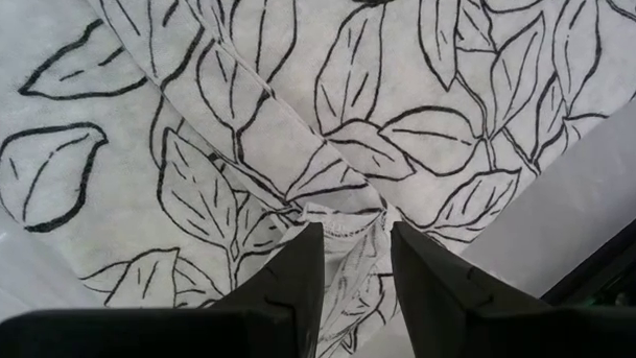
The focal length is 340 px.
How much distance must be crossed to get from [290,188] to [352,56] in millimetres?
59

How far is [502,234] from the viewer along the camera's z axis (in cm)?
17.7

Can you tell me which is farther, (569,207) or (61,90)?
(569,207)

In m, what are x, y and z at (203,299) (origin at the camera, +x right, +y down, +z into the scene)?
(-0.048, 0.051, 0.143)

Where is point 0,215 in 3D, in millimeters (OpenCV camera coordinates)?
(-111, 13, 119)

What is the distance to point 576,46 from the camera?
0.16m

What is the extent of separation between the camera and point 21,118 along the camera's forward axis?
11.4 cm

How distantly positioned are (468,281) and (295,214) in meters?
0.08

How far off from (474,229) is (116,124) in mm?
165

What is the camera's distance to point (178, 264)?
0.14 m

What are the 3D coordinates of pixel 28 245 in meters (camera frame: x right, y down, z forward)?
(-0.106, 0.024, 0.124)

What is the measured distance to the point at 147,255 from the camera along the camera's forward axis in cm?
13.6

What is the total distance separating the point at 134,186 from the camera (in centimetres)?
12.9

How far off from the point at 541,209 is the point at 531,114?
0.178 ft

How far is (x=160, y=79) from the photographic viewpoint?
0.386ft

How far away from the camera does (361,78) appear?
0.14 m

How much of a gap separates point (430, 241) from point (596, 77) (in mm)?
151

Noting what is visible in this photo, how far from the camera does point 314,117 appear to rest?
0.456 ft

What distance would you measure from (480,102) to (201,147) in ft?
0.41

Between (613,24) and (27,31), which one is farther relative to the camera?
(613,24)

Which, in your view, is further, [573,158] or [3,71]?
[573,158]
